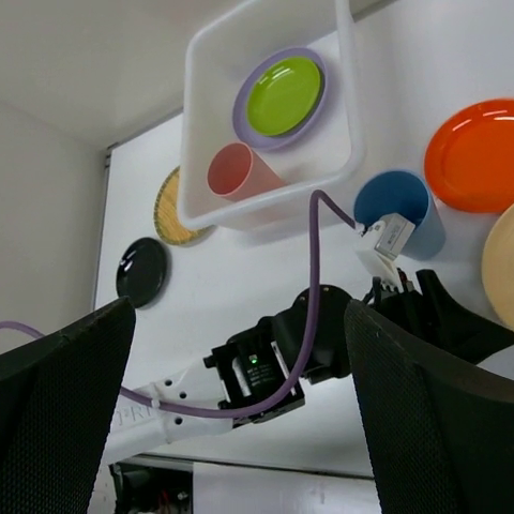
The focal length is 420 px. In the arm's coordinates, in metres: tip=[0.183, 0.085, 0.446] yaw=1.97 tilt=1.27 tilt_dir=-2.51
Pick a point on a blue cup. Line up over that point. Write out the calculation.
Blue cup: pixel (398, 192)
Spot straight below the gripper: (478, 366)
Offset right in the image ≈ -0.042 m
Offset up in the image ≈ 0.197 m
Image right, in the arm's axes = (cos(yaw), sin(yaw)) = (cos(1.97), sin(1.97)) = (-0.389, 0.921)
Image up, in the arm's axes = (-sin(yaw), cos(yaw)) = (-0.921, -0.389)
Move = offset right · image right + offset up · image up = -0.042 · (-0.389, 0.921) + 0.197 · (-0.921, -0.389) = (-0.165, -0.115) m
Target = tip + move = (0.183, 0.085) + (-0.165, -0.115) = (0.018, -0.030) m
Length of the move = √((-0.165)² + (-0.115)²) = 0.201 m
Lined up before the move (within 0.02 m)? 0.201 ≥ 0.02, so no
